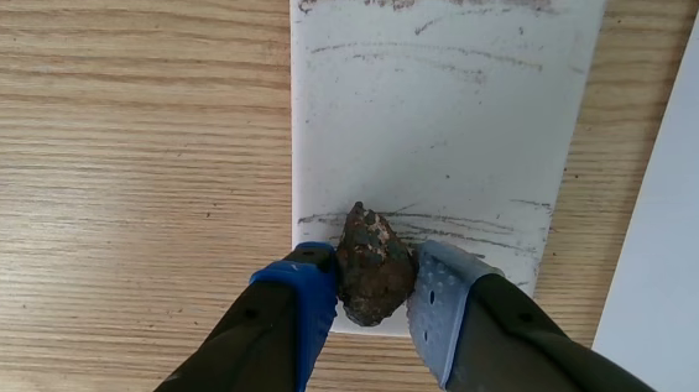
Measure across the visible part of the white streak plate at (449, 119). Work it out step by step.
Physical size ≈ 5.8 cm
Edges: (292, 125), (574, 125)
Apparent size = 574 - 292 = 282 px
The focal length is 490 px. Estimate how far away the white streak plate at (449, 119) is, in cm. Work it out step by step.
Distance from the camera = focal length · physical size / apparent size = 490 · 5.8 / 282 = 10.1 cm
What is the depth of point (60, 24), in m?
0.10
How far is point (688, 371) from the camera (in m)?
0.14
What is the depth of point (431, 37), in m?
0.09
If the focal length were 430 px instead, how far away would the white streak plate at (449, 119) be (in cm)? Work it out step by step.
Distance from the camera = focal length · physical size / apparent size = 430 · 5.8 / 282 = 8.8 cm
